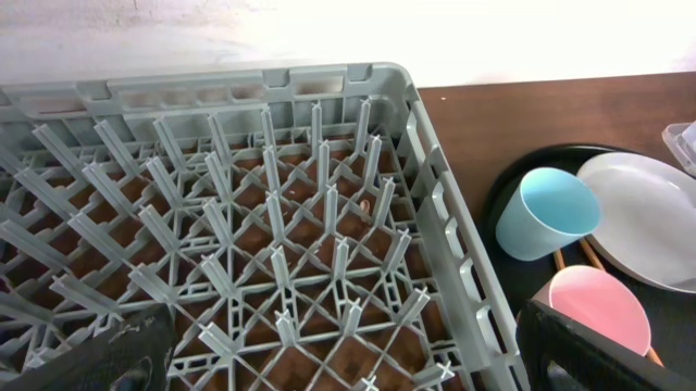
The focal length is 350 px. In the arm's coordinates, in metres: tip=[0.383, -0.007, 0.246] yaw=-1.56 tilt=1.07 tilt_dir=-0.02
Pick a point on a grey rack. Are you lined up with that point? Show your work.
Grey rack: pixel (272, 217)
Going straight down, the gripper lands: below the picture
Gap right in the picture ≈ -0.064 m
Gap up in the picture ≈ 0.157 m
Picture right, in the arm's axes = (cos(yaw), sin(yaw)) = (cos(-1.56), sin(-1.56)) = (0.011, -1.000)
Picture up, in the arm's axes = (-sin(yaw), cos(yaw)) = (1.000, 0.011)
Move = gap right × picture right + gap up × picture up = -0.064 × (0.011, -1.000) + 0.157 × (1.000, 0.011) = (0.156, 0.066) m
Target = tip + move = (0.383, -0.007) + (0.156, 0.066) = (0.539, 0.059) m
Distance to move = √(0.156² + 0.066²) = 0.169 m
Lined up (within 0.02 m)? 0.169 ≥ 0.02, so no
